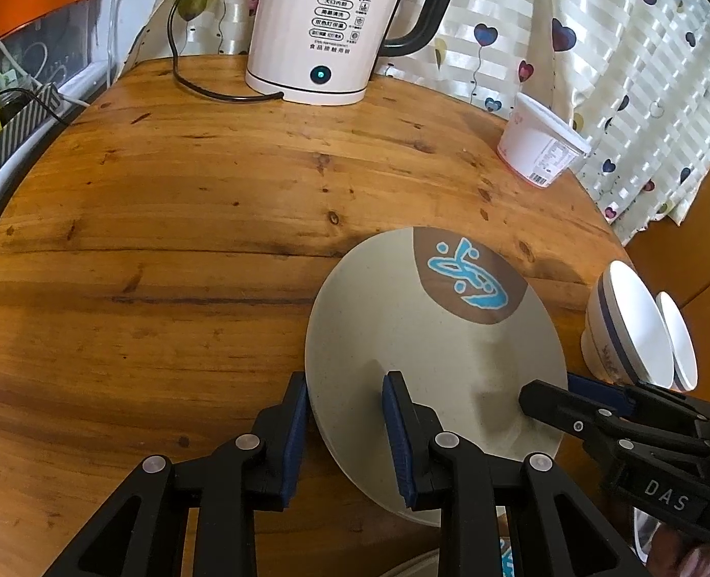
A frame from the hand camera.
The estimated depth of the fish-motif plate at (439, 347) from the camera is 0.156 m.
From where the picture was taken, the spot at (476, 363) is about 0.156 m away.
distance from the spot at (289, 406) to the fish-motif plate at (439, 347) is roughly 0.090 m
The real-world distance between the spot at (476, 363) and the spot at (455, 343) is approximately 0.016 m.
The vector from the spot at (182, 378) to the spot at (115, 197) has a length of 0.138 m.
Of the spot at (95, 414) and the spot at (455, 343), the one with the larger depth is the spot at (455, 343).
